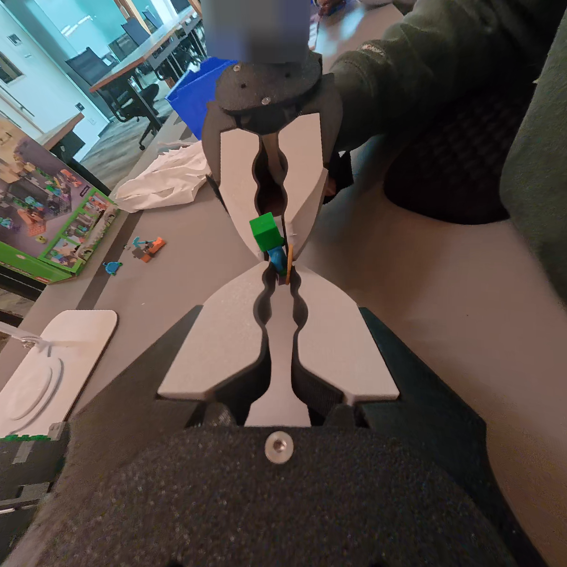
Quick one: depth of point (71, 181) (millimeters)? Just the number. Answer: 454
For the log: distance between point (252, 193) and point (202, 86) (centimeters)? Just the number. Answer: 49.5
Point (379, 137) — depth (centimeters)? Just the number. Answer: 31.3
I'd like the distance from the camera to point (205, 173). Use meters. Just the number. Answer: 0.399
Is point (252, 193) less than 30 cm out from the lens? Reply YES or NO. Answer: YES
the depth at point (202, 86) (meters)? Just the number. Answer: 0.472
